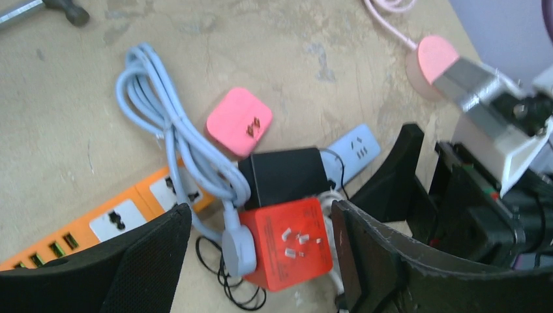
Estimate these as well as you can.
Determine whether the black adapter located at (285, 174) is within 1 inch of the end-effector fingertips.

No.

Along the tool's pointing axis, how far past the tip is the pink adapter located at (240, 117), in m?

0.146 meters.

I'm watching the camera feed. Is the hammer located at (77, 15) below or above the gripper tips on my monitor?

Above.

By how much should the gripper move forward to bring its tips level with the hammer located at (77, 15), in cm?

18.3 centimeters.

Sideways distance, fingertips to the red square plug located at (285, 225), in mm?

11 millimeters right.

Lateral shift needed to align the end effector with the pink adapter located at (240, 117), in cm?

3.3 centimeters left.

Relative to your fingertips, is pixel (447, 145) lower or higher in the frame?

Higher.

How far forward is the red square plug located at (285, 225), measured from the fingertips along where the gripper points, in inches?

0.9 inches.

